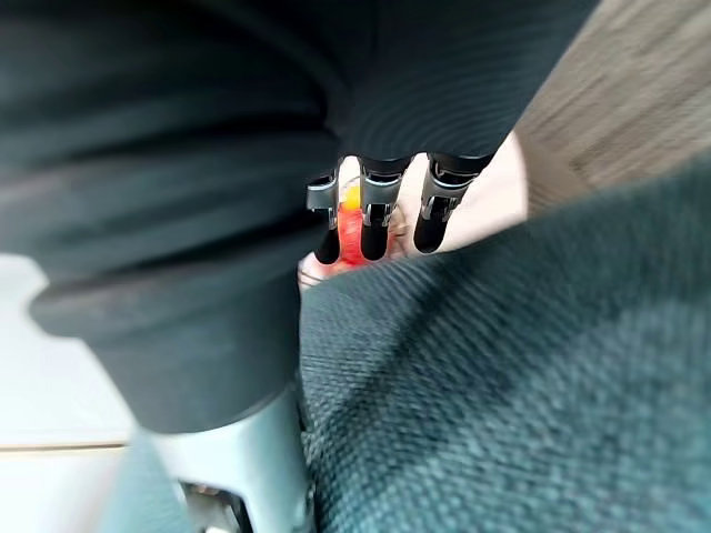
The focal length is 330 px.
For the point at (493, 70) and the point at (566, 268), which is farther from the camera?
the point at (566, 268)
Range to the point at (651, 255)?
about 3.3 inches
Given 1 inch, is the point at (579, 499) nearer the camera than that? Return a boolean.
false
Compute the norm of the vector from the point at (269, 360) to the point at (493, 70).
about 2.8 inches
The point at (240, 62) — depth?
about 1.7 inches
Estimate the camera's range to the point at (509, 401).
about 3.0 inches
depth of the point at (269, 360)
about 2.6 inches
